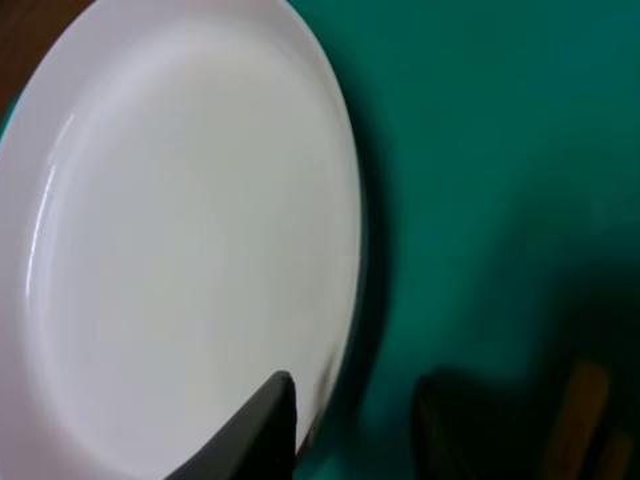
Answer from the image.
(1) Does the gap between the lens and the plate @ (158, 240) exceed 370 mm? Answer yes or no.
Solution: No.
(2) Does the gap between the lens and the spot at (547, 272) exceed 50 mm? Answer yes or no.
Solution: Yes.
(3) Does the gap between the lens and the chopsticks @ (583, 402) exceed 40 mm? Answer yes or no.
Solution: Yes.
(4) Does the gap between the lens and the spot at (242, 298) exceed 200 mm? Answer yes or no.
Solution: No.
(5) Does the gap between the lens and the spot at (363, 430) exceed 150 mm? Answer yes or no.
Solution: No.
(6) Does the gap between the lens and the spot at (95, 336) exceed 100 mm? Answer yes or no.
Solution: Yes.
